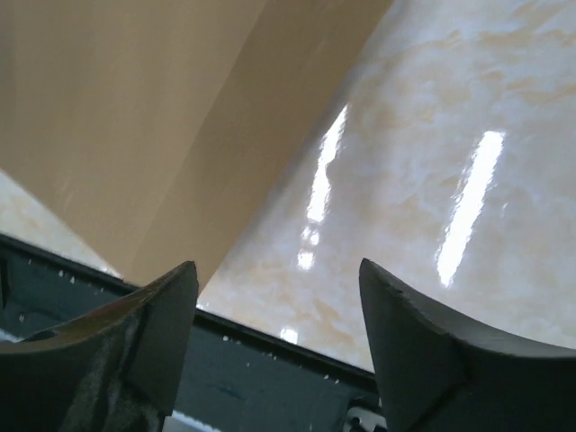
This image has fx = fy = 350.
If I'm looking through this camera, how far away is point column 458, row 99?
23.2 centimetres
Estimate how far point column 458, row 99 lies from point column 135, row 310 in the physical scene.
23.3 centimetres
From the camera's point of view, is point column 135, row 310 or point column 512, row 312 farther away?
Point column 512, row 312
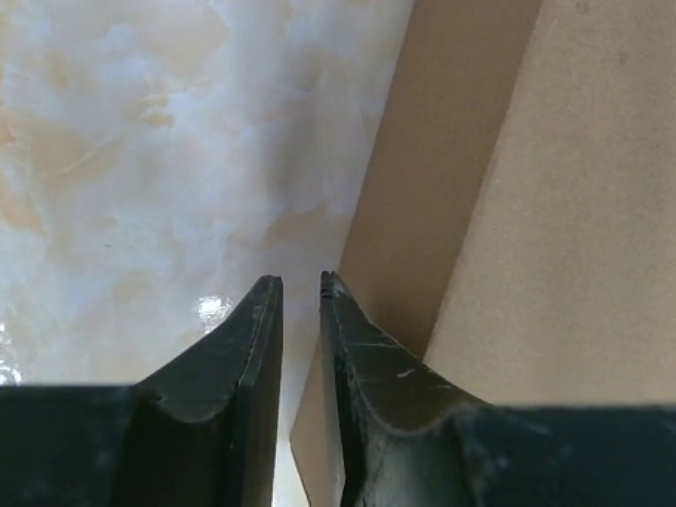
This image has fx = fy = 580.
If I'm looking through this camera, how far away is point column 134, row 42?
13.9 centimetres
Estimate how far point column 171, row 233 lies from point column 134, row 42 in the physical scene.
5.2 centimetres
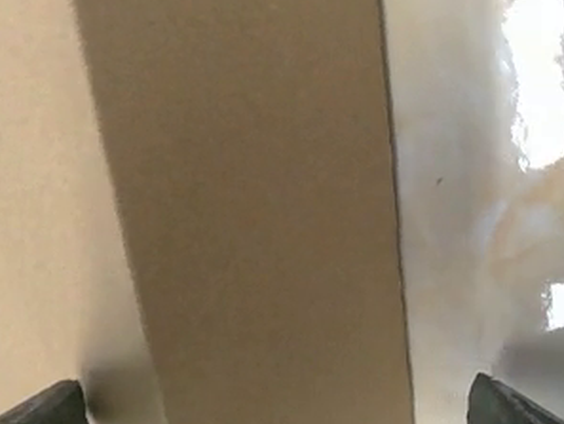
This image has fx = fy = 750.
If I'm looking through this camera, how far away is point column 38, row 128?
12.8 centimetres
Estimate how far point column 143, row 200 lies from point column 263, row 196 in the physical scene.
2.4 centimetres
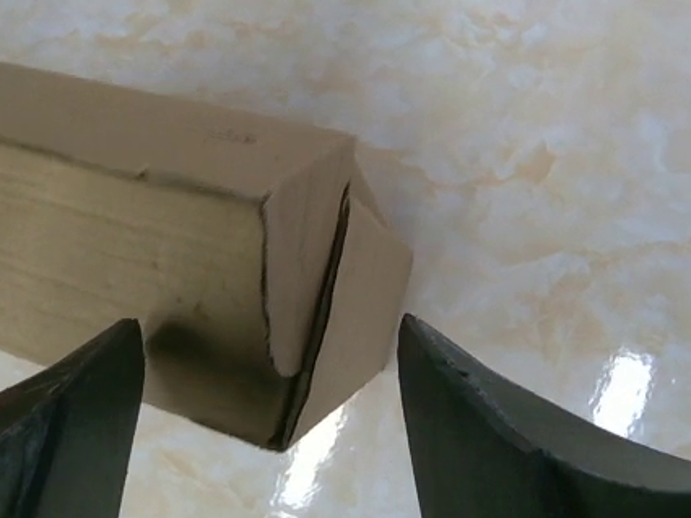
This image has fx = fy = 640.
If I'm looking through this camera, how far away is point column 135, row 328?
13.5 centimetres
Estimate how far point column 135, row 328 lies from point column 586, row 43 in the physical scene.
27.0 centimetres
